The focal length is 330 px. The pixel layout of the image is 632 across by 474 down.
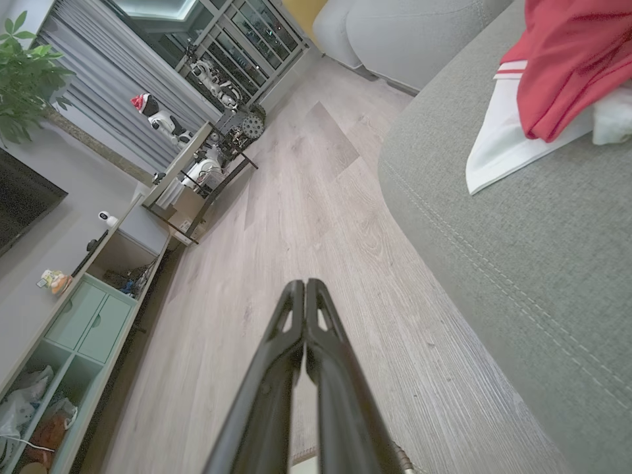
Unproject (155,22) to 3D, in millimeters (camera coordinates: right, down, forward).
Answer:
(-1620, -2173, 3231)

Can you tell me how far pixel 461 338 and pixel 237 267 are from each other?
1137mm

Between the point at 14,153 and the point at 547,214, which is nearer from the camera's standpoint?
the point at 547,214

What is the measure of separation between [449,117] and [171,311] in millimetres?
1874

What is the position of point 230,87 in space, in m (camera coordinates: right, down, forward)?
(-0.795, -1.389, 3.044)

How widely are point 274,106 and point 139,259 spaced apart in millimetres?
2175

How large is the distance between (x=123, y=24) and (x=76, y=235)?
7.292 ft

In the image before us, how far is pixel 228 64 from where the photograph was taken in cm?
345.4

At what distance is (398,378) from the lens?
631 millimetres

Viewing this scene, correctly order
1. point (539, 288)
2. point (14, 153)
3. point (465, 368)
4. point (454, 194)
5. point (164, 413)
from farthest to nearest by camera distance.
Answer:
1. point (14, 153)
2. point (164, 413)
3. point (465, 368)
4. point (454, 194)
5. point (539, 288)

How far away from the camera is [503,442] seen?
0.460 metres

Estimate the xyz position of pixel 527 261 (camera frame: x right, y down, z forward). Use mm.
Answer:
(140, 16, 222)

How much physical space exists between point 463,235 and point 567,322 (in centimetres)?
10.2

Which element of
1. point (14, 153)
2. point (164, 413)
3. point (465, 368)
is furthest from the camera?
point (14, 153)

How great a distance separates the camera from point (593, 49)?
0.193m

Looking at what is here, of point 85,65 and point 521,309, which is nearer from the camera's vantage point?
point 521,309

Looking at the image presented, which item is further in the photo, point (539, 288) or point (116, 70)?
point (116, 70)

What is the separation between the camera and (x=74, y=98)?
307.5cm

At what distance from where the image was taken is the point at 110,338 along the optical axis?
160.3cm

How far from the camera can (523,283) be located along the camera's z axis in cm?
22.0

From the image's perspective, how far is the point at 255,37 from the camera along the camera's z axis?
3353mm

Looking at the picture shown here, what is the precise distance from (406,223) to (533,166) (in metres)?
0.135

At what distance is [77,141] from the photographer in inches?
107.07
